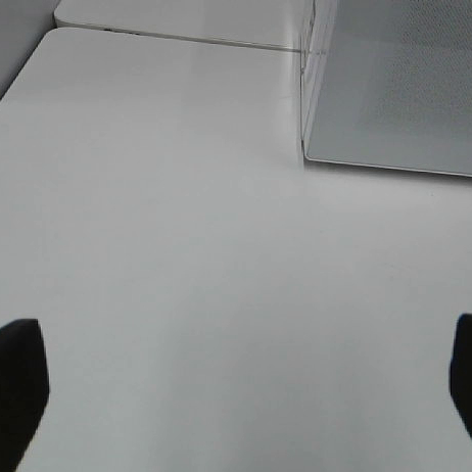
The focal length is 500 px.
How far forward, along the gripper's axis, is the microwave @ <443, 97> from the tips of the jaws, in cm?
Approx. 36.2 centimeters
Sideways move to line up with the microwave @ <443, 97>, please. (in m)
Right: 0.177 meters
